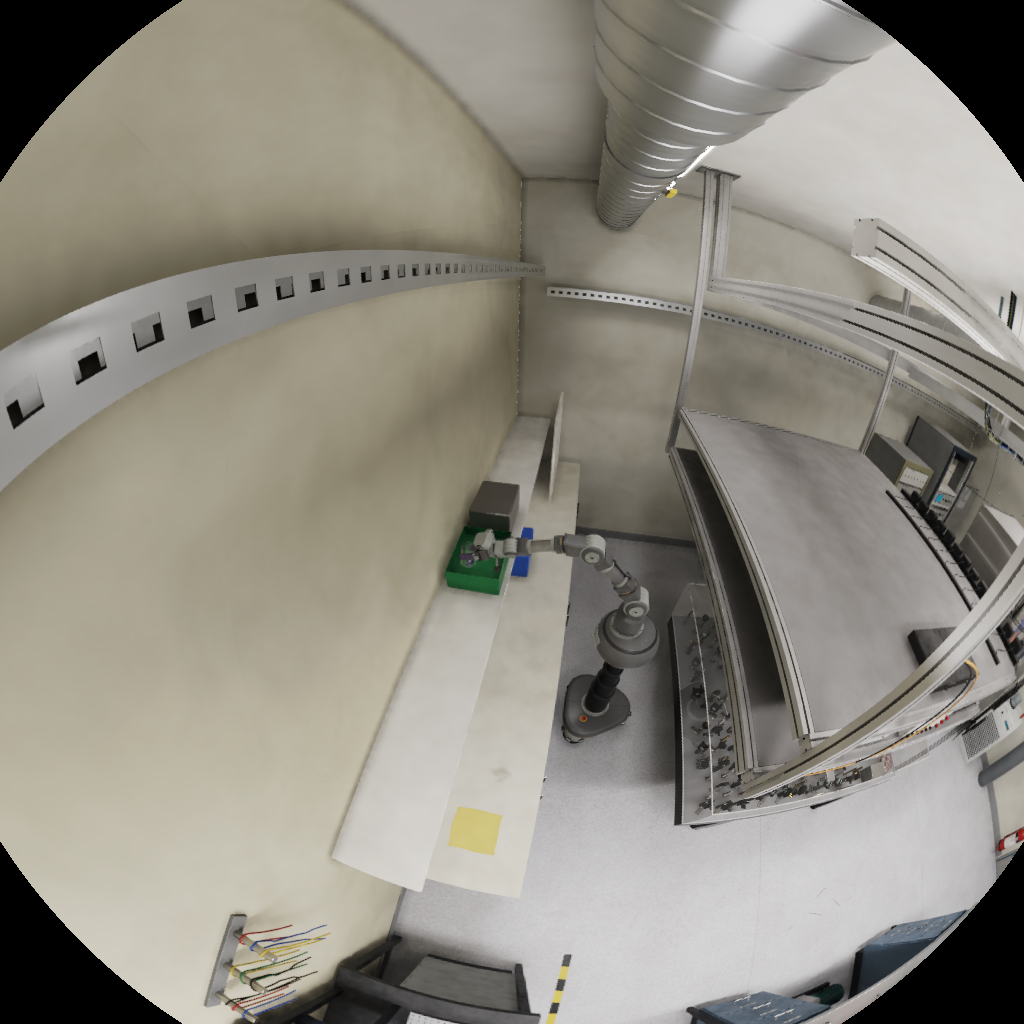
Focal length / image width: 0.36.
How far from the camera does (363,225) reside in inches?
25.98

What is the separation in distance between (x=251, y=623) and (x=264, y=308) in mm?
562

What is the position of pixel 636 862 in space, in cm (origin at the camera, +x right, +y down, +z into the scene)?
(79.3, 223.2, 147.7)

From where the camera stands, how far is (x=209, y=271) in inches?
7.79

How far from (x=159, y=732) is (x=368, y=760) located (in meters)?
0.89

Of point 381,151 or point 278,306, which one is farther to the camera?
point 381,151

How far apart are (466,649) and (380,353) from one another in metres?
1.15

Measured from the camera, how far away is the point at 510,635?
198.4 centimetres

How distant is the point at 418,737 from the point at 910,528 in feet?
8.88

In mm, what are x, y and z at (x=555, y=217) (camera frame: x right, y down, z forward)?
(341, -2308, 2217)

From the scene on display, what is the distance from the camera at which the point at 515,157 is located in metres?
1.56

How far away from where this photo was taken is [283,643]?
0.65m

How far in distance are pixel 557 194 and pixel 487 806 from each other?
12.693 feet

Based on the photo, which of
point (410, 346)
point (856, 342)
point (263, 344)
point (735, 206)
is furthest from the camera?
point (735, 206)

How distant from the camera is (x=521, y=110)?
0.91m

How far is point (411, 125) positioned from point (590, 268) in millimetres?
2154

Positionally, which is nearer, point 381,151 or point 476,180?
point 381,151

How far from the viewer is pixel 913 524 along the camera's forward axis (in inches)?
47.60

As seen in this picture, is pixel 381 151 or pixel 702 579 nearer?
pixel 381 151

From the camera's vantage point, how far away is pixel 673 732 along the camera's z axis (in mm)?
2232

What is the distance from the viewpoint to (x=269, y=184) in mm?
356

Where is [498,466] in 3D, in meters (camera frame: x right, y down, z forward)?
(-0.096, -0.323, 2.591)

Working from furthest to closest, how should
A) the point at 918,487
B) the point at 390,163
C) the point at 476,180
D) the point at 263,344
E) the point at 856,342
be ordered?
1. the point at 918,487
2. the point at 856,342
3. the point at 476,180
4. the point at 390,163
5. the point at 263,344
